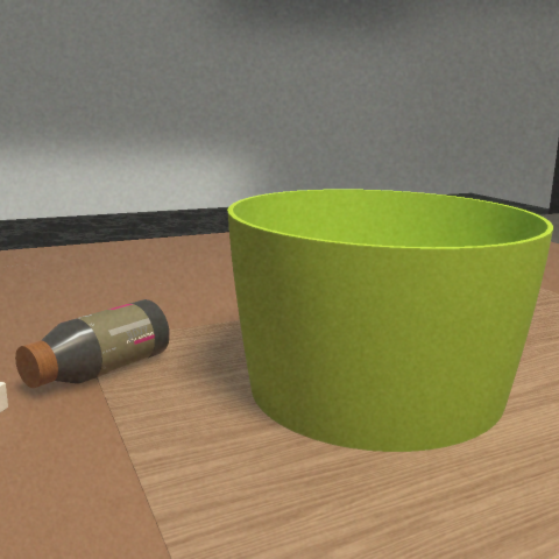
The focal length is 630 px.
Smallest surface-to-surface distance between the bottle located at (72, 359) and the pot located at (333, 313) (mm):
68 mm
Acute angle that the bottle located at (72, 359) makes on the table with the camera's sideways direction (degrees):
50°
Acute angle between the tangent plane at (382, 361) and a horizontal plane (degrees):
83°
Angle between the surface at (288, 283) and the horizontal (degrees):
85°
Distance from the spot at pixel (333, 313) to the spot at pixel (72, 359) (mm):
202 mm
